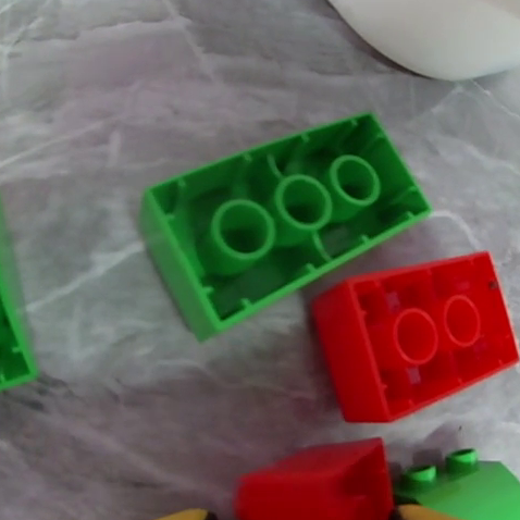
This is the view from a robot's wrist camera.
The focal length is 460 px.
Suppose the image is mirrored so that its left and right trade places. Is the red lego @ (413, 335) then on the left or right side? left
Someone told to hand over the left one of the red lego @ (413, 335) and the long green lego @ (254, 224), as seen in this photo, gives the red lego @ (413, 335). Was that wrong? yes
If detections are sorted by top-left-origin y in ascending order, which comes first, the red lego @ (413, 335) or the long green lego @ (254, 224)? the long green lego
